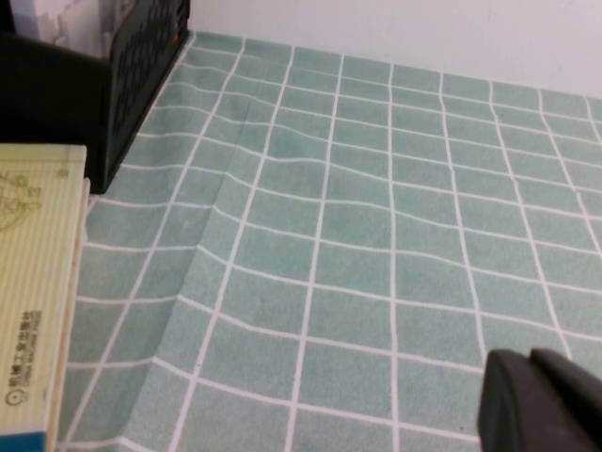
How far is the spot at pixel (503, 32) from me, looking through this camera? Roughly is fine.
The camera is 54cm from the spot at pixel (503, 32).
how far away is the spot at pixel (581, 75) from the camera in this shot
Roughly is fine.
That's 56cm.
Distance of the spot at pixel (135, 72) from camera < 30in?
Yep.
